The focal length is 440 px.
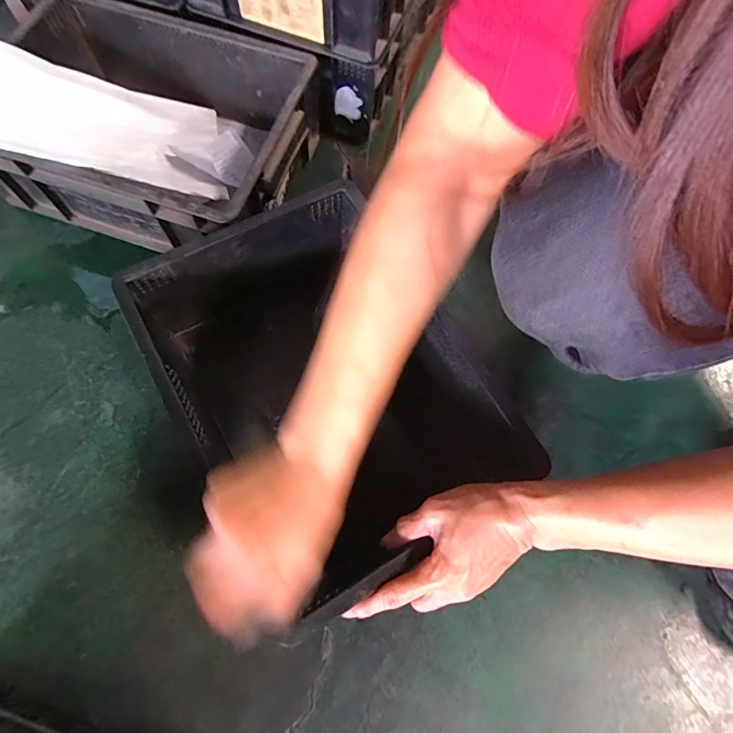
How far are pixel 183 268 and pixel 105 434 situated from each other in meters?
0.20

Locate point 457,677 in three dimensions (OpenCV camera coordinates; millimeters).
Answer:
(82, 282, 402)

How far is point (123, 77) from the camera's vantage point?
0.56 meters

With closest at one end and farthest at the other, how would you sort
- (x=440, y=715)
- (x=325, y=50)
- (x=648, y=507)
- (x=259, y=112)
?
1. (x=648, y=507)
2. (x=440, y=715)
3. (x=325, y=50)
4. (x=259, y=112)

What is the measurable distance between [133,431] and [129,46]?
1.528 feet

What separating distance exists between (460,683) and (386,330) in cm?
33.8

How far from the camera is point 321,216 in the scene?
45.8 centimetres

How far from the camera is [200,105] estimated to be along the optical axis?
596mm

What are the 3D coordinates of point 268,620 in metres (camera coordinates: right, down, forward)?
(-0.062, 0.161, 0.280)

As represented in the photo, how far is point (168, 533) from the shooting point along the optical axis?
43.6 cm

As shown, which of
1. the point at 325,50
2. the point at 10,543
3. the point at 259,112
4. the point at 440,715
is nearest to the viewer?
the point at 440,715

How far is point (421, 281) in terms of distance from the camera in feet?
0.90

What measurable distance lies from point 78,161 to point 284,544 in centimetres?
48.3

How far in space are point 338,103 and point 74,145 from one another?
315 mm

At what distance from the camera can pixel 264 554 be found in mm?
272

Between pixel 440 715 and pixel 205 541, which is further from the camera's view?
pixel 440 715

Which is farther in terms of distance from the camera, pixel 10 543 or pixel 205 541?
pixel 10 543

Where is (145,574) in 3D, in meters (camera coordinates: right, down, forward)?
(-0.210, 0.197, 0.422)

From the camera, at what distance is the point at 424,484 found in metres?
0.44

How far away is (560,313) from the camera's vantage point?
21.2cm

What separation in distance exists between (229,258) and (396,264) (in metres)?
0.23

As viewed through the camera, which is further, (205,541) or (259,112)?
(259,112)

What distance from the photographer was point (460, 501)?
320 millimetres
